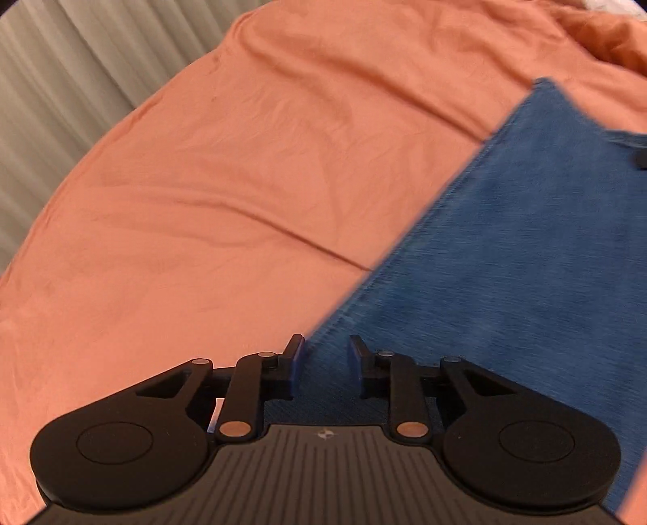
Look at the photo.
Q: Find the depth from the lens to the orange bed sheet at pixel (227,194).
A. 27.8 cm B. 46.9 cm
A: A
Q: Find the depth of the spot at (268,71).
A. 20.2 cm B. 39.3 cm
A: B
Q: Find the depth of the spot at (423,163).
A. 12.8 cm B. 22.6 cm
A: B
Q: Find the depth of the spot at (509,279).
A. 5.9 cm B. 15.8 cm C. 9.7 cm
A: B
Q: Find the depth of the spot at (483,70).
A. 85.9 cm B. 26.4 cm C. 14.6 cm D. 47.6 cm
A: B
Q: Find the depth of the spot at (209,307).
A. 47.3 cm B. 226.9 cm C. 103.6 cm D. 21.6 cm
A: D
